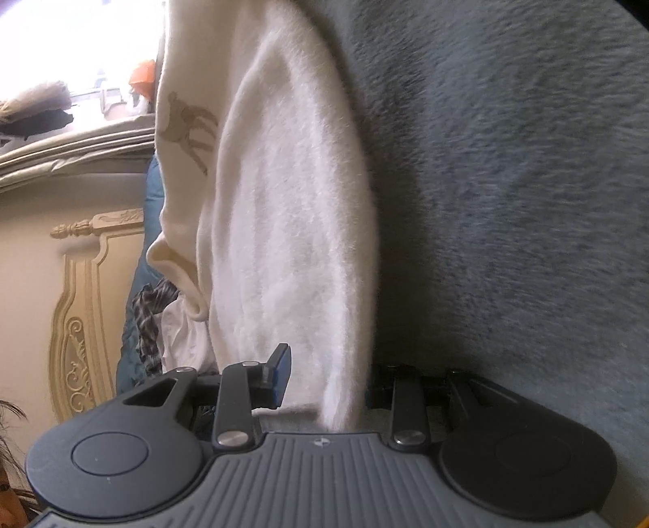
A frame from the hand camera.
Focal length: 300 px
How far is the point at x=381, y=325 from where the picture was taken? Reply in plain English.
In this image, the depth of the point at x=381, y=325 is roughly 12.5 centimeters.
Is the point at x=109, y=150 more remote from the camera than the point at x=427, y=248? (yes/no)
yes
What's the front-to-back distance from the point at x=200, y=386 to the point at x=179, y=300, relative to the camera? Reply in plain English.
Taking the point at x=200, y=386 as the reference, the point at x=179, y=300 is farther away by 69.4 centimeters.
From the camera, how far is the carved cream headboard seen at x=81, y=325? Reply in plain English.
Along the camera's viewing axis, the carved cream headboard seen at x=81, y=325 is 120.4 centimeters out.
Need depth of the point at x=165, y=288 from the camera. Reply in plain English.
The camera sees the point at x=165, y=288 at a depth of 81.4 centimeters.
If I'm looking through this camera, how far away is the point at x=93, y=387? Reply in plain English.
The point at x=93, y=387 lies at roughly 115.4 centimeters from the camera.
In three-dimensional space, how far apart are the carved cream headboard seen at x=81, y=325 and the point at x=427, y=248? Reply in plain English.
distance from the carved cream headboard seen at x=81, y=325 to the point at x=427, y=248 is roughly 171.6 centimeters
